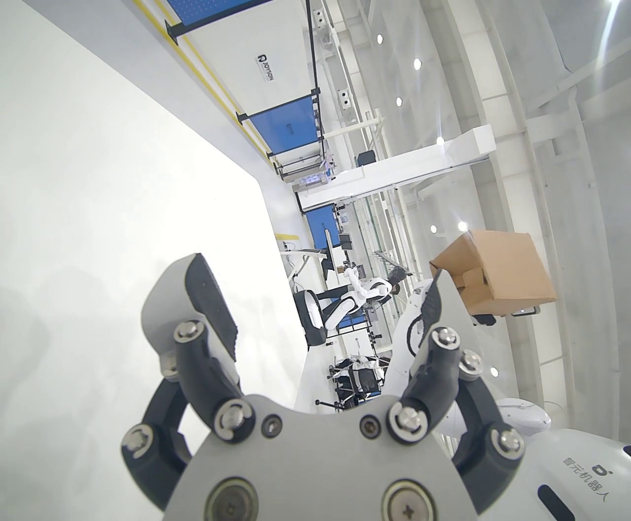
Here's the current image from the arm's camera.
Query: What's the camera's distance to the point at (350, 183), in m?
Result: Looks like 5.13 m.
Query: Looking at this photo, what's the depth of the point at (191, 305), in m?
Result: 0.08 m from the camera.
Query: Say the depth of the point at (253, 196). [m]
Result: That's 0.67 m.
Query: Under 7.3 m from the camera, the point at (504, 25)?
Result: Yes.
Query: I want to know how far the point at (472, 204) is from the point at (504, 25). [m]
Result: The distance is about 2.93 m.
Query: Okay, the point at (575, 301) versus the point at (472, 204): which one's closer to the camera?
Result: The point at (575, 301) is nearer.
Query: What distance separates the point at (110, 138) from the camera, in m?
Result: Approximately 0.22 m.
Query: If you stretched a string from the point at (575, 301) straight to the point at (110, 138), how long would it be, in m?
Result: About 5.43 m apart.
